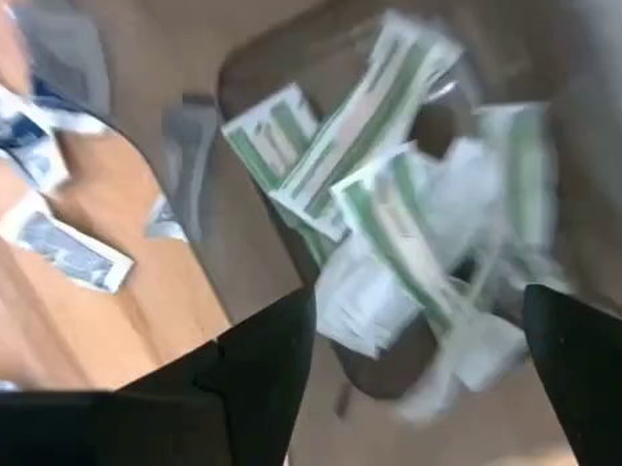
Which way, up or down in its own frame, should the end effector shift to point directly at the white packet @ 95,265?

down

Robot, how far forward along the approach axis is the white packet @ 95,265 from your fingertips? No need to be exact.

9 centimetres

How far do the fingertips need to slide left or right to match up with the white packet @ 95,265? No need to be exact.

15 centimetres to the left

